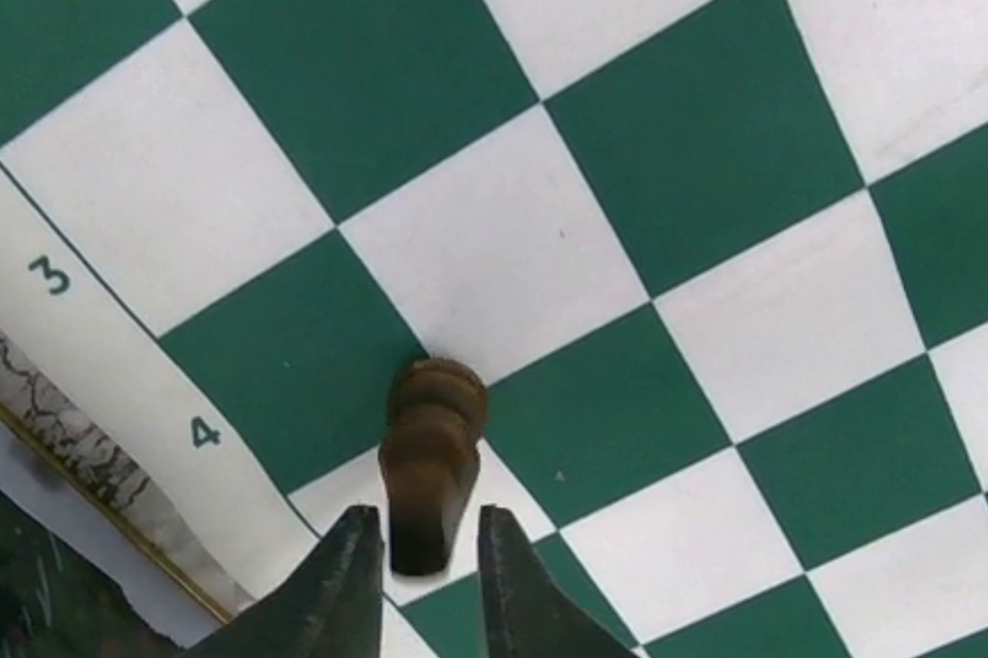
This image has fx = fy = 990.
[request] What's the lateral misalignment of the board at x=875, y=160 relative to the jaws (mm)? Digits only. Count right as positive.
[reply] 70
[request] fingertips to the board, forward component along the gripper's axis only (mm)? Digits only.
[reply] 45
